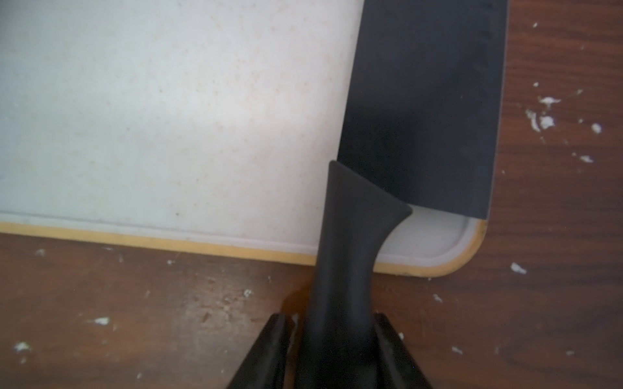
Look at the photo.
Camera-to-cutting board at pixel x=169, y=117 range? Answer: around 10.4 cm
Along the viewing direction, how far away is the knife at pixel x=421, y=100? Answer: around 9.9 cm
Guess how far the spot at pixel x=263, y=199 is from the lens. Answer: around 10.1 cm
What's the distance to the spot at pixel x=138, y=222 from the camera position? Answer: around 10.0 cm
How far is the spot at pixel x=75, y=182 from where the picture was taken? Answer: around 10.2 cm
